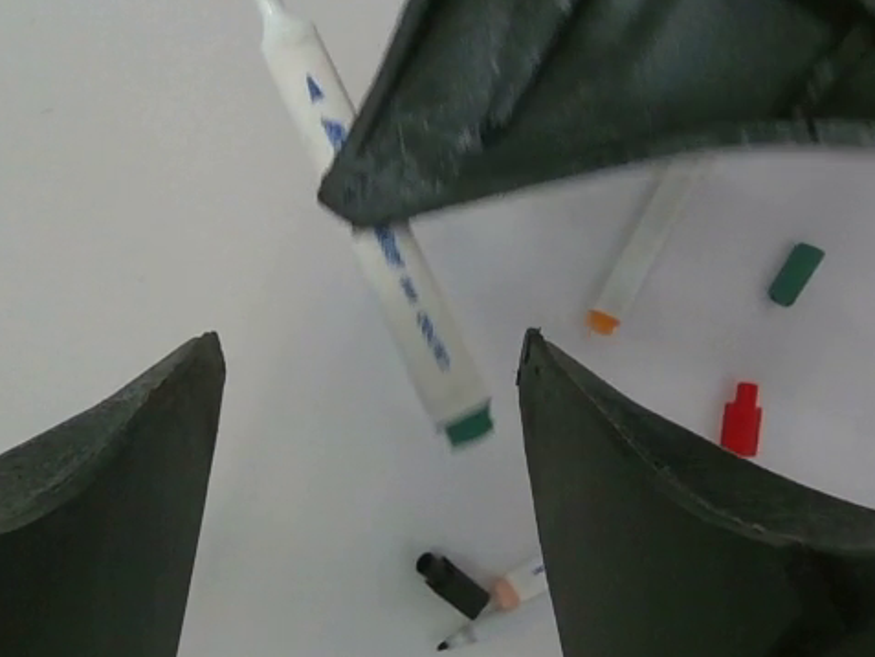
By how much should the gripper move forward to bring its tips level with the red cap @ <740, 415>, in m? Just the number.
0.095
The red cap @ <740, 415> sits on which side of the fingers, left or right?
right
